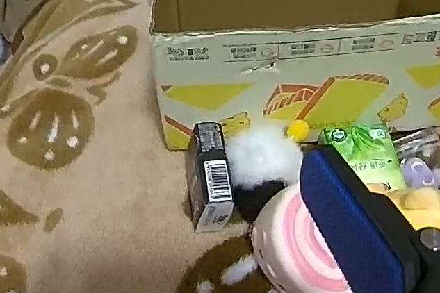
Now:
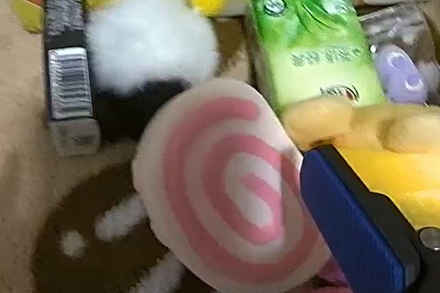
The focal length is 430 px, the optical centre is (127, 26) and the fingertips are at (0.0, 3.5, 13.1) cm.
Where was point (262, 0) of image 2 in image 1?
[331, 131]
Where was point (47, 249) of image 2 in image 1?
[186, 292]
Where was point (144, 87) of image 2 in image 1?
[262, 184]
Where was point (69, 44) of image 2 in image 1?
[216, 157]
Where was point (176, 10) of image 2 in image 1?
[279, 137]
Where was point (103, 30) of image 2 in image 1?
[236, 149]
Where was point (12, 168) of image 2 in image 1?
[160, 240]
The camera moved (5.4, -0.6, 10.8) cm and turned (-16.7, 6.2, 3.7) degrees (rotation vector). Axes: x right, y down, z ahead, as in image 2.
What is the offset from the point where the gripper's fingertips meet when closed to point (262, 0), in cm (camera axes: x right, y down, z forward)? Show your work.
Same point in image 1: (331, 131)
Lens distortion: too large to triangulate
Depth by eye ≈ 19.8 cm
Right of the camera ≈ 6.4 cm
Down from the camera ≈ -1.3 cm
From the fingertips = (right, down, depth) − fingertips = (6.4, -1.3, 19.8) − (0.0, 3.5, 13.1) = (6.4, -4.8, 6.7) cm
Between the fingers? no
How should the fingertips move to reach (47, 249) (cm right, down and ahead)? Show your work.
Same point in image 1: (186, 292)
Lens distortion: too large to triangulate
Depth by eye ≈ 17.1 cm
Right of the camera ≈ -3.6 cm
Down from the camera ≈ 10.0 cm
From the fingertips = (right, down, depth) − fingertips = (-3.6, 10.0, 17.1) − (0.0, 3.5, 13.1) = (-3.6, 6.5, 4.0) cm
Between the fingers? no
